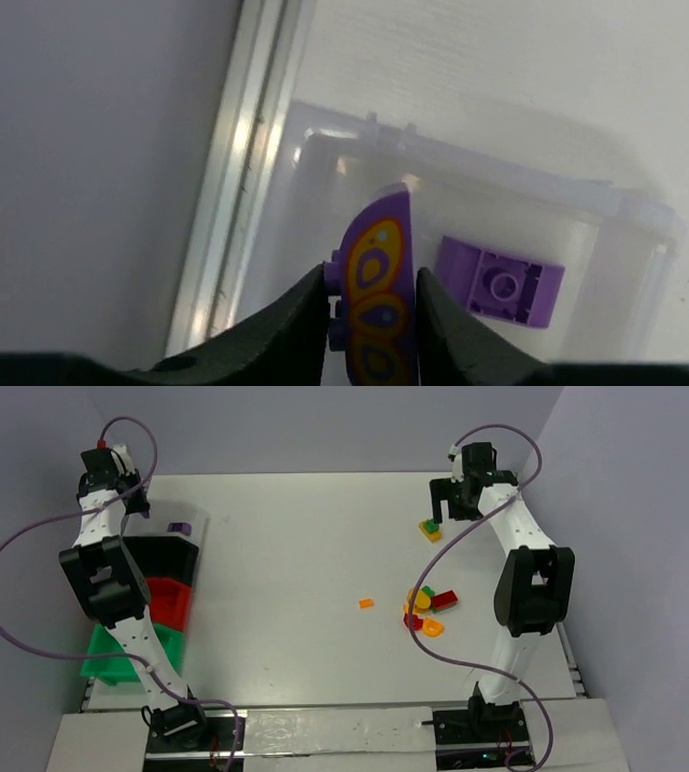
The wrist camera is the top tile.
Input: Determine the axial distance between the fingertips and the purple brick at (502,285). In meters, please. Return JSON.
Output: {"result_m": 0.041}
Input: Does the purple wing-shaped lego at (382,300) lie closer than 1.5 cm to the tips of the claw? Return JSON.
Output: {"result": false}
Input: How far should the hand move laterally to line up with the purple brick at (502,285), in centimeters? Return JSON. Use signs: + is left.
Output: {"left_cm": -5.9}
